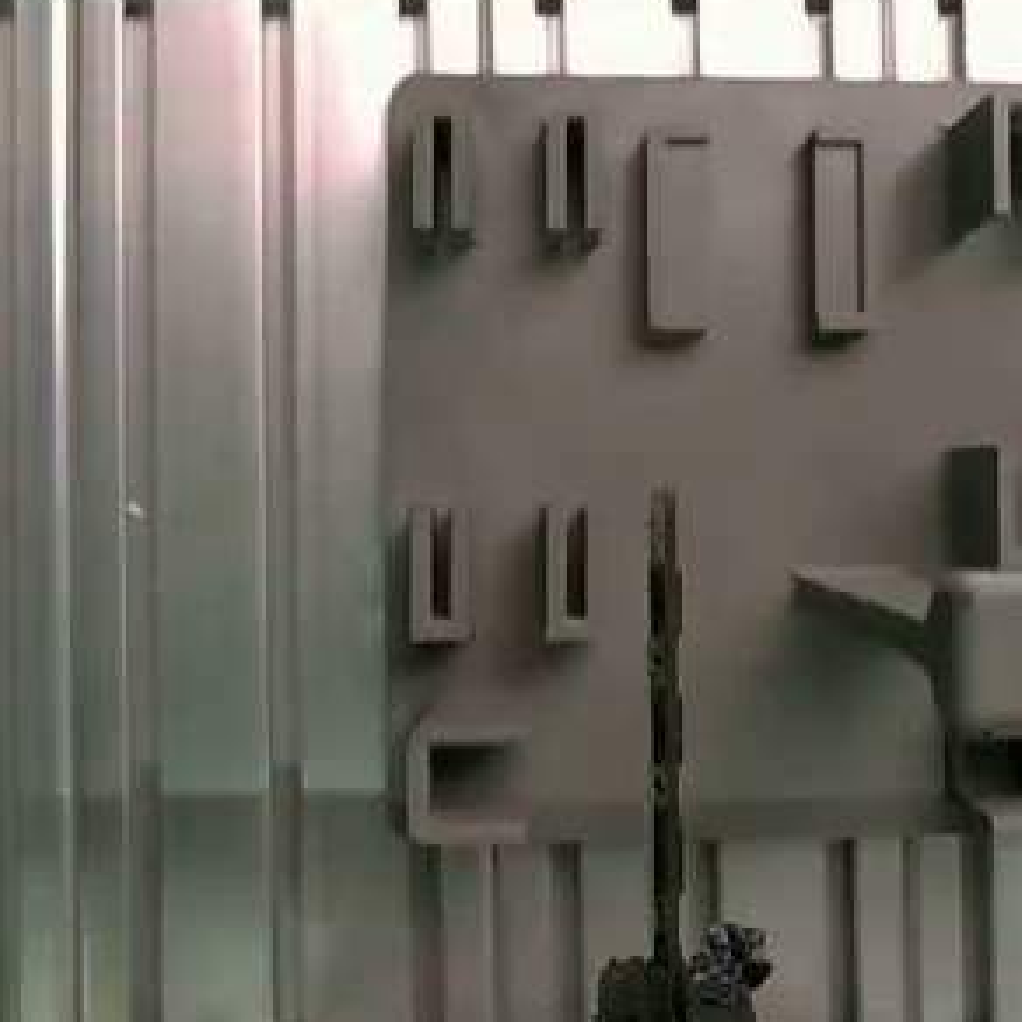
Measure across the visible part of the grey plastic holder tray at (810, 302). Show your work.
Actual span ≈ 21.5 cm
Edges: (761, 82), (761, 834)
Span in the image = 834 − 82 = 752 px
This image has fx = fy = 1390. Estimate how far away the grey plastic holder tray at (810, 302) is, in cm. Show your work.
Distance from the camera = focal length × actual span / span in the image = 1390 × 21.5 / 752 = 39.7 cm
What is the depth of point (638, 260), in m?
0.397
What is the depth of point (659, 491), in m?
0.391
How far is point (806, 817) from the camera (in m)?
0.395
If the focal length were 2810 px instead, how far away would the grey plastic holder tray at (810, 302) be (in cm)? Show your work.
Distance from the camera = focal length × actual span / span in the image = 2810 × 21.5 / 752 = 80.3 cm
